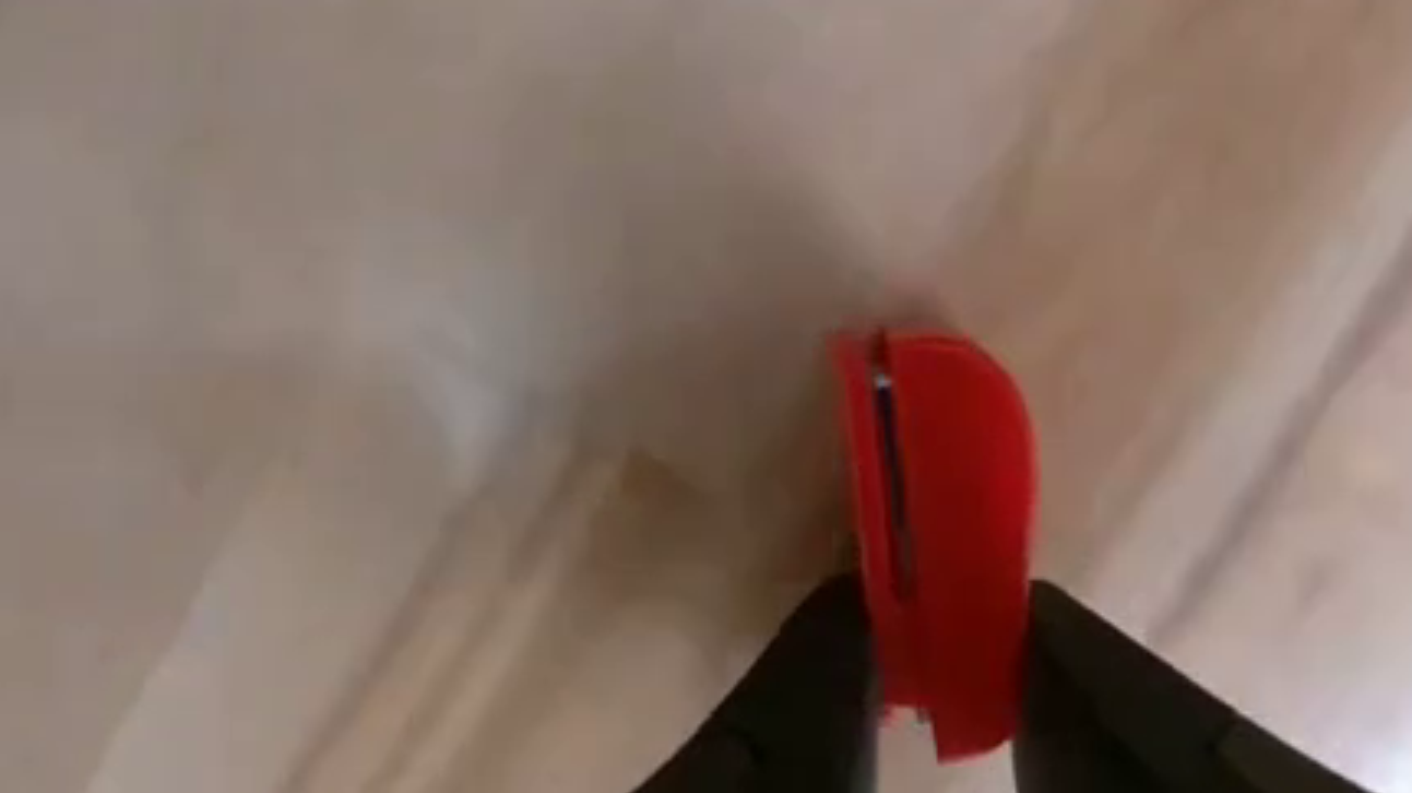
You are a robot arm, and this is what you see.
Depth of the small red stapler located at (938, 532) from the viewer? roughly 93 millimetres
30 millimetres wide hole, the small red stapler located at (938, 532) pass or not yes
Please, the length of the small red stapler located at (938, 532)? roughly 39 millimetres
